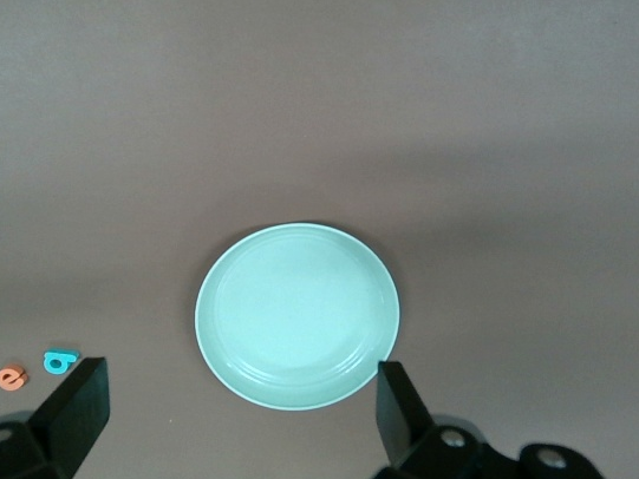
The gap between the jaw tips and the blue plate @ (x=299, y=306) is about 11.8 in.
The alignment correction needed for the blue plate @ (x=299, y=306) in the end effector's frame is 1.4 in to the right and 3.0 in down.
